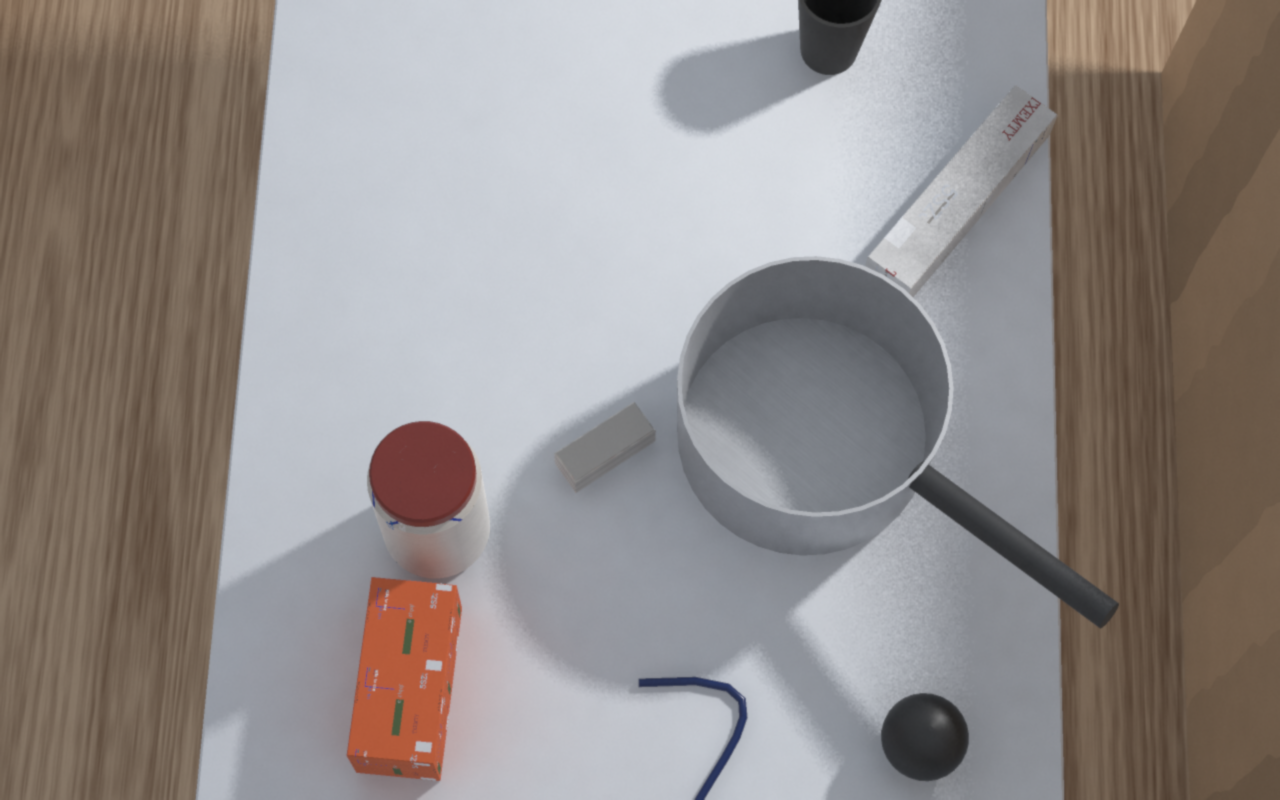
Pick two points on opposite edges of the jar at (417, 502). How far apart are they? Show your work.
Actual span ≈ 7.8 cm
Edge pixels: (376, 517), (482, 481)
Span in pixels = √((482 − 376)² + (517 − 481)²) = 112 px
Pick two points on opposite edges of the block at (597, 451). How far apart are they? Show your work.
Actual span ≈ 7.7 cm
Edge pixels: (563, 474), (647, 419)
Span in pixels = √((647 − 563)² + (474 − 419)²) = 100 px
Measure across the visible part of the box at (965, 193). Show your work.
Actual span ≈ 4.7 cm
Edge pixels: (940, 172), (985, 211)
Span in pixels = √((985 − 940)² + (211 − 172)²) = 60 px
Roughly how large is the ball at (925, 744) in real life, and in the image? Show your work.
Actual span ≈ 6.2 cm
Edge pixels: (925, 693), (925, 780)
Span in pixels = 780 − 693 = 87 px
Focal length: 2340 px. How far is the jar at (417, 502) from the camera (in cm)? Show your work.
Depth = focal length × actual span / span in pixels = 2340 × 7.8 / 112 = 163.0 cm
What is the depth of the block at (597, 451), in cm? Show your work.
Depth = focal length × actual span / span in pixels = 2340 × 7.7 / 100 = 180.2 cm
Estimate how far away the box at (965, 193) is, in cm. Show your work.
Depth = focal length × actual span / span in pixels = 2340 × 4.7 / 60 = 183.3 cm
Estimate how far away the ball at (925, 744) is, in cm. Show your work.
Depth = focal length × actual span / span in pixels = 2340 × 6.2 / 87 = 166.8 cm
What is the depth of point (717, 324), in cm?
176.5
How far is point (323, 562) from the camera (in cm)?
176.2
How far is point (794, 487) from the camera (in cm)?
178.2
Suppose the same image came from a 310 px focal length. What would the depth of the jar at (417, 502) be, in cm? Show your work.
Depth = focal length × actual span / span in pixels = 310 × 7.8 / 112 = 21.6 cm
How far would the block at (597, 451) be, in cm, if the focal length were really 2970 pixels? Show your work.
Depth = focal length × actual span / span in pixels = 2970 × 7.7 / 100 = 228.7 cm
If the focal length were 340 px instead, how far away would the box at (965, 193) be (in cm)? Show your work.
Depth = focal length × actual span / span in pixels = 340 × 4.7 / 60 = 26.6 cm
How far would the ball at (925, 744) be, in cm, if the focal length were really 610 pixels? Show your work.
Depth = focal length × actual span / span in pixels = 610 × 6.2 / 87 = 43.5 cm
